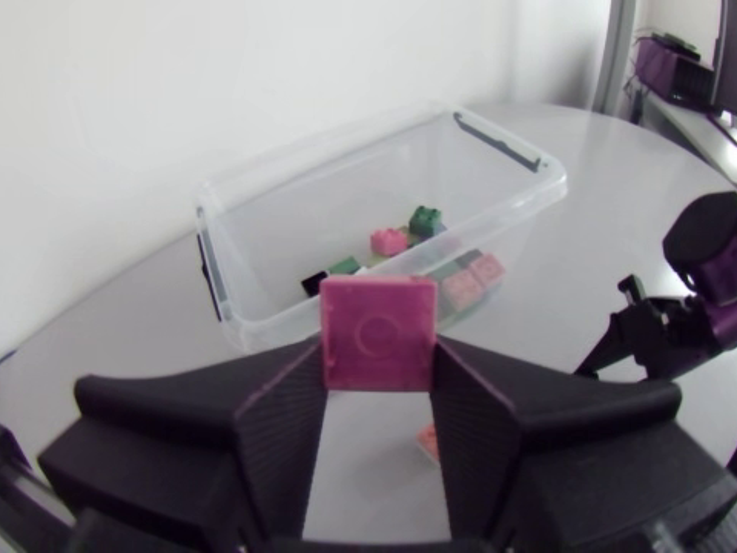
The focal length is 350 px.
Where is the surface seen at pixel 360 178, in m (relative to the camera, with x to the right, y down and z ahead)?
(-0.009, -0.103, 0.357)

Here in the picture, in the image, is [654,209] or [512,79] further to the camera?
[512,79]

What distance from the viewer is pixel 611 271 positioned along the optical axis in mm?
385

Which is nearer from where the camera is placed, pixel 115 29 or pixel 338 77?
pixel 115 29

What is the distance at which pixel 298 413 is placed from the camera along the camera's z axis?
0.07 meters

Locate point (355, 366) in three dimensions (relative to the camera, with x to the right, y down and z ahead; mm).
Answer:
(-4, 25, 93)

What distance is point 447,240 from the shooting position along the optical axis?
0.21 meters

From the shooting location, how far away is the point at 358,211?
38.2 cm

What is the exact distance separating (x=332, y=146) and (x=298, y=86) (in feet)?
0.83

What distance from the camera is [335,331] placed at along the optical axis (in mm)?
93

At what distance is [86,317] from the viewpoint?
1.382 feet

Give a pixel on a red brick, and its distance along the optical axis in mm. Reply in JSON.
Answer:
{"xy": [380, 332], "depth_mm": 92}

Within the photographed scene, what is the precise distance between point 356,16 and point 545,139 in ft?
1.45

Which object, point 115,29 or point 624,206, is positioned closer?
point 115,29

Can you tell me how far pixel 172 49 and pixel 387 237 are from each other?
384mm

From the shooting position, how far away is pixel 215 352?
0.37m

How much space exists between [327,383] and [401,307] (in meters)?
0.03

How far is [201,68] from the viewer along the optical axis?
1.244ft
